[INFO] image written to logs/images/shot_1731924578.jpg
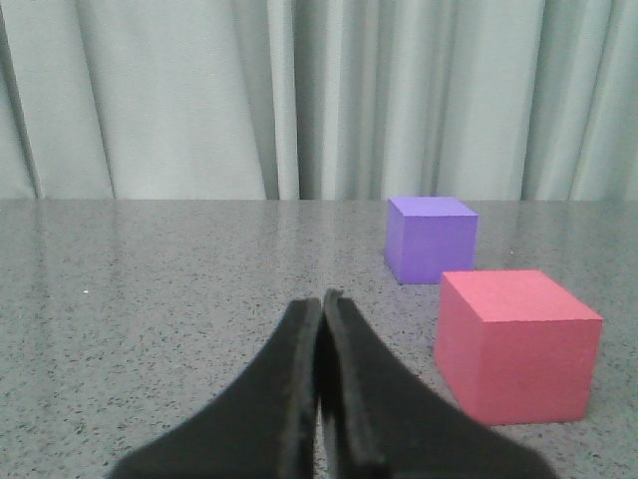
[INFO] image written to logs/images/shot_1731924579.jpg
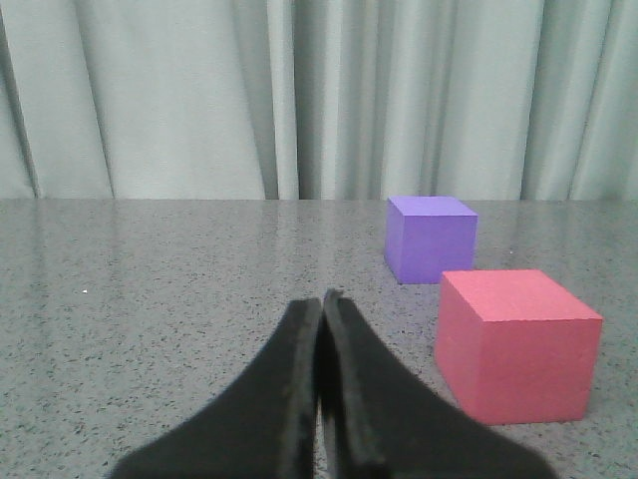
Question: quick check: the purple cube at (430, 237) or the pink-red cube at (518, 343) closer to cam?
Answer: The pink-red cube

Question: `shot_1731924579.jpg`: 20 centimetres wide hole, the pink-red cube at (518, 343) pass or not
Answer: Yes

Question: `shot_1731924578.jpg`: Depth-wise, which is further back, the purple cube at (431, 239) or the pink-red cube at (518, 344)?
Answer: The purple cube

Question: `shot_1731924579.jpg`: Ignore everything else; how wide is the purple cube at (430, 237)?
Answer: 8.1 centimetres

